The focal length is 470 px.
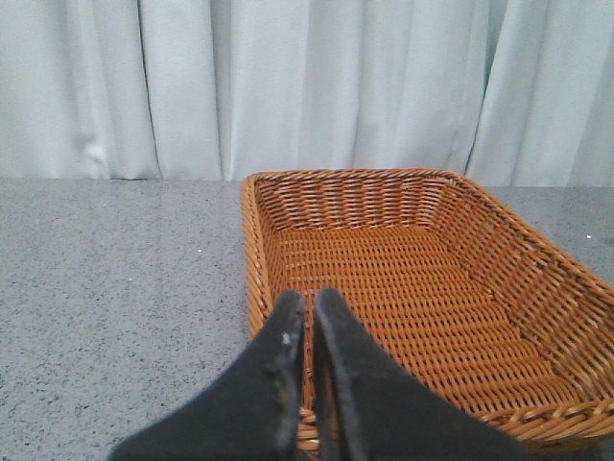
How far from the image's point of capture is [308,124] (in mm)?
625

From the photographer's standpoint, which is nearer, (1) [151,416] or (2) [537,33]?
(1) [151,416]

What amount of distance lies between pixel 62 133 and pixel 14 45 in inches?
4.30

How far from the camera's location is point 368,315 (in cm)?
37.1

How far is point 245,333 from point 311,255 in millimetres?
113

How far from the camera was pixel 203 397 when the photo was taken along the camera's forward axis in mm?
66

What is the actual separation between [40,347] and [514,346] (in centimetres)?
33.7

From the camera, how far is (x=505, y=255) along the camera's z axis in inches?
15.98

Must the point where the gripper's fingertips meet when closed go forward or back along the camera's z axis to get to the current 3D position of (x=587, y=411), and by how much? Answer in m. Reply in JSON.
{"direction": "forward", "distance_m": 0.106}

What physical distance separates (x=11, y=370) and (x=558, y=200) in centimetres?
65.6

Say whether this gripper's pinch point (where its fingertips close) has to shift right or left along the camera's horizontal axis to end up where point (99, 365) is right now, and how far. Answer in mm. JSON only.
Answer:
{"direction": "left", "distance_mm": 140}

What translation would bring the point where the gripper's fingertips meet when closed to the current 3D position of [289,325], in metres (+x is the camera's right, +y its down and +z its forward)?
(-0.003, -0.011, -0.026)

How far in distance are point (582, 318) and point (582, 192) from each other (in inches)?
17.45

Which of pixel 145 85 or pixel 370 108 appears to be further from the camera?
pixel 370 108

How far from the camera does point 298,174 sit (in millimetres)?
495

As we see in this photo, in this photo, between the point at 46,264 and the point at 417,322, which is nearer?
the point at 417,322

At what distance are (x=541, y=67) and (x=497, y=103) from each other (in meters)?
0.084

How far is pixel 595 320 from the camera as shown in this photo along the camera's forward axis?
1.030ft

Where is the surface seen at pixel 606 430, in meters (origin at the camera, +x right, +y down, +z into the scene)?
(0.135, 0.099, 0.215)

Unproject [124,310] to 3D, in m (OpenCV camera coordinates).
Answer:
(-0.146, 0.079, 0.378)

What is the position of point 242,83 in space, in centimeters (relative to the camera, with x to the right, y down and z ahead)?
(-8.2, -16.0, 59.1)

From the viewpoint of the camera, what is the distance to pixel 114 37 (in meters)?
0.544

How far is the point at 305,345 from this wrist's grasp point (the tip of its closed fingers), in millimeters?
223

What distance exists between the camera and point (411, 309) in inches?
14.98

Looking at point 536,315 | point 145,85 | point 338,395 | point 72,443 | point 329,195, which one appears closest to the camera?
point 338,395

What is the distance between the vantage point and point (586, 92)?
0.662 metres

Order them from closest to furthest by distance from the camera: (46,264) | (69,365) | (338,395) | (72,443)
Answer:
(338,395) → (72,443) → (69,365) → (46,264)
